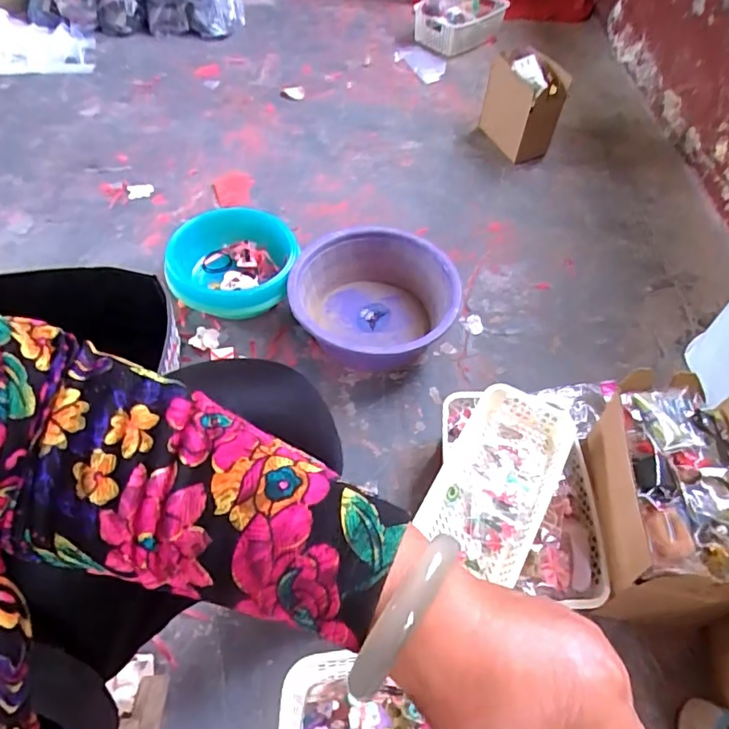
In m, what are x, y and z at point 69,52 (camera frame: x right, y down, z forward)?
(-1.010, -1.067, 1.800)

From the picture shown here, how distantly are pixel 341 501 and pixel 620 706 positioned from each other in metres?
0.127

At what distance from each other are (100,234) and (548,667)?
1278 mm

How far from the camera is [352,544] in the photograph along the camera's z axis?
0.701 feet

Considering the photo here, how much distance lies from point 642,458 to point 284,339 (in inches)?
24.50

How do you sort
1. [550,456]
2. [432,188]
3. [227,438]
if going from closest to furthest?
[227,438] → [550,456] → [432,188]

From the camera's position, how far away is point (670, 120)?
4.412 ft

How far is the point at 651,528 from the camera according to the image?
1.860ft

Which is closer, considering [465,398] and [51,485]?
[51,485]

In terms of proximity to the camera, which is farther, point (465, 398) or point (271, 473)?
point (465, 398)

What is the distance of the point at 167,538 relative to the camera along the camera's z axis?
0.228 metres

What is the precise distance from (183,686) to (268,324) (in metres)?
0.611

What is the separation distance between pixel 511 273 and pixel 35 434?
1003 millimetres

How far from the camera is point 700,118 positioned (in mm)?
1319

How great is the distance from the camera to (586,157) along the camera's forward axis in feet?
4.279

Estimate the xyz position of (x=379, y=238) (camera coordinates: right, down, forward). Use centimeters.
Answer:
(2.8, -23.6, 98.7)

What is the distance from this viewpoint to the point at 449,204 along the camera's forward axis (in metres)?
1.213

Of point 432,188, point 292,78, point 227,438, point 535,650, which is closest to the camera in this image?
point 535,650

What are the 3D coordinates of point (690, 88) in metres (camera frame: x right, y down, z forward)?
(0.819, -0.694, 1.322)

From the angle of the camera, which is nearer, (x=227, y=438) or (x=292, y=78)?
(x=227, y=438)

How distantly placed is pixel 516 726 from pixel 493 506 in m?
0.491

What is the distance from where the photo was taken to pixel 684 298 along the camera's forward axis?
3.465ft

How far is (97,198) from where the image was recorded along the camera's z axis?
127.2cm
